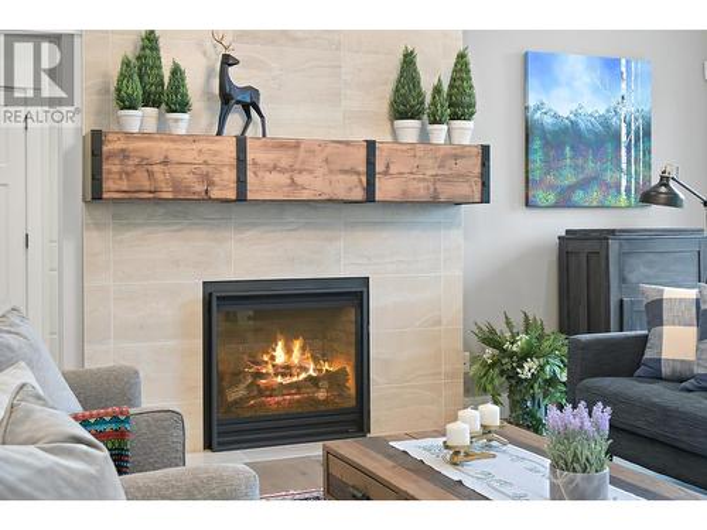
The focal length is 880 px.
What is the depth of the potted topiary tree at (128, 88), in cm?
406.2
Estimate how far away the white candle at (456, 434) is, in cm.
266.2
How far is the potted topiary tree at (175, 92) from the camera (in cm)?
416.4
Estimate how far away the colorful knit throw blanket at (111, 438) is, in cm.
235.9
